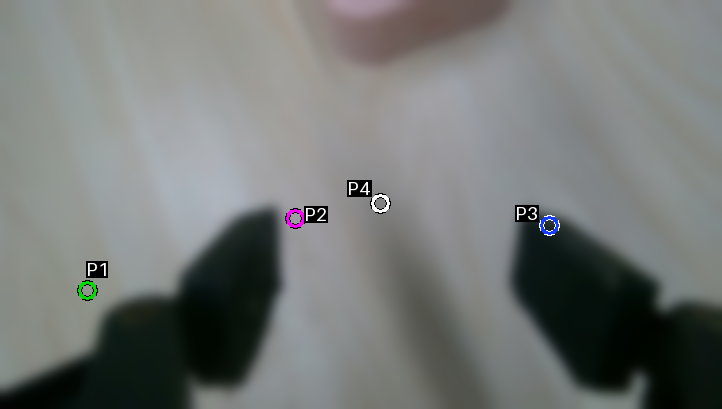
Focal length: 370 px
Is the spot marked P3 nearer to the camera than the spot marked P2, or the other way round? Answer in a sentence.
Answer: Pretty sure it's the spot marked P3.
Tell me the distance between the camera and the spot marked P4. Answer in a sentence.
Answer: That's 15.6 cm.
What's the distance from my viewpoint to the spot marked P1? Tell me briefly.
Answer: 16.3 cm, roughly.
